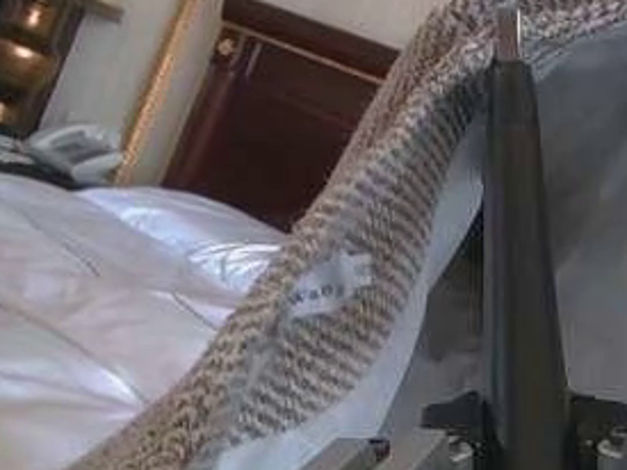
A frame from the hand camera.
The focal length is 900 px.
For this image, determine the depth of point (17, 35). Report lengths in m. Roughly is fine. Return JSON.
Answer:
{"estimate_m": 2.57}
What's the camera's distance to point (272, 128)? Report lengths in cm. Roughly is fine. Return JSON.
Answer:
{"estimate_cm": 234}
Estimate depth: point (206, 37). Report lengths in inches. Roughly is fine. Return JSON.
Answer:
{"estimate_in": 101}
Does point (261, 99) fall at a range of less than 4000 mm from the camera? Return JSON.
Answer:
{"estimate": true}
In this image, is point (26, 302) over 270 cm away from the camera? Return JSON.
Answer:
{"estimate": false}
